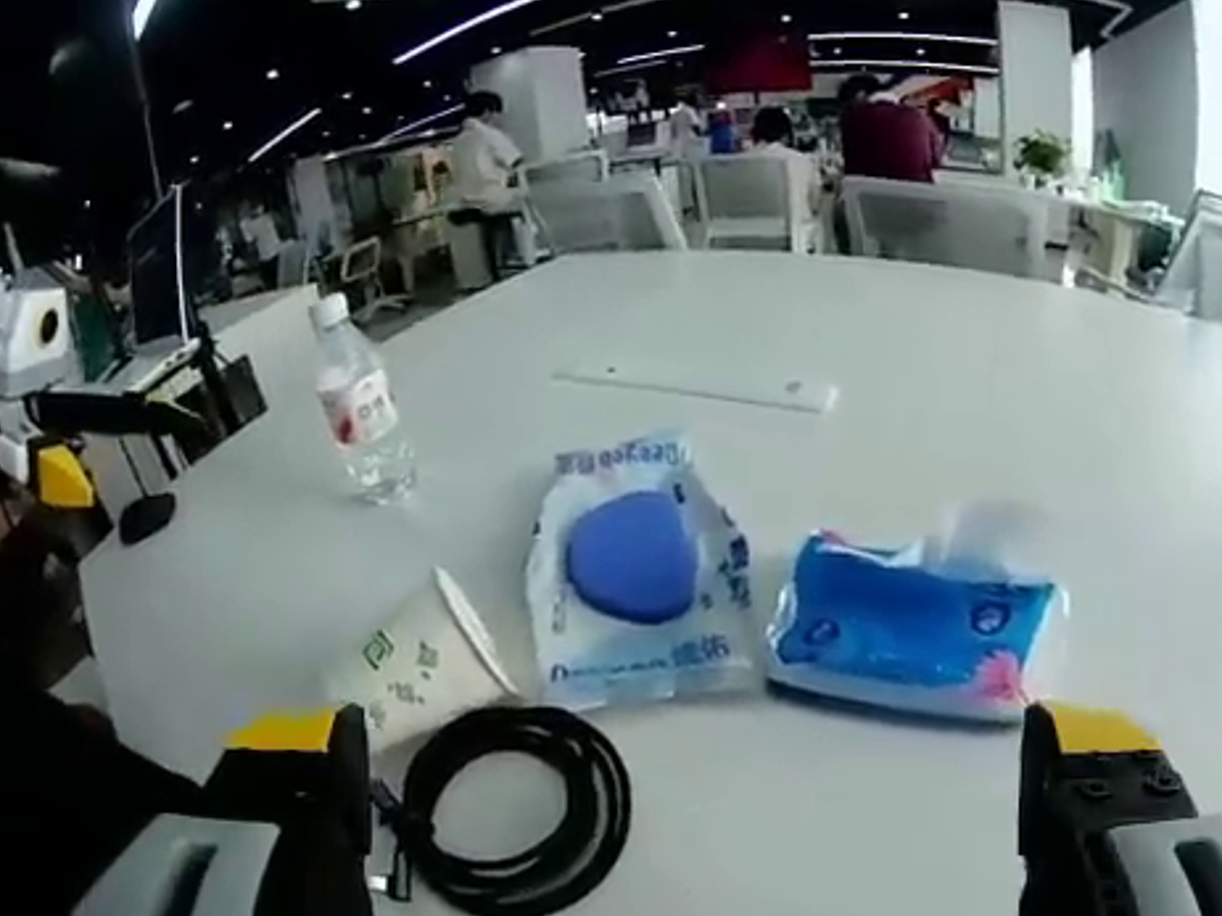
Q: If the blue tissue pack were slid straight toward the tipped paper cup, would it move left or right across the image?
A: left
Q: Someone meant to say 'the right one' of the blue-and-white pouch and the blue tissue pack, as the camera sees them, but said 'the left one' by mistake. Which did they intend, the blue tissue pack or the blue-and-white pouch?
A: the blue tissue pack
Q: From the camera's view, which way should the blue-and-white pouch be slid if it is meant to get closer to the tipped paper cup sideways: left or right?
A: left
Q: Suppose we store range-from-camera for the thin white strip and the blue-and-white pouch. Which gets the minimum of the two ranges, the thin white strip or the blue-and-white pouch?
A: the blue-and-white pouch
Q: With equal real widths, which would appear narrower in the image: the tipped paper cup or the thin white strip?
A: the thin white strip
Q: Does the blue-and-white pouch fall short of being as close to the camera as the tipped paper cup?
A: yes
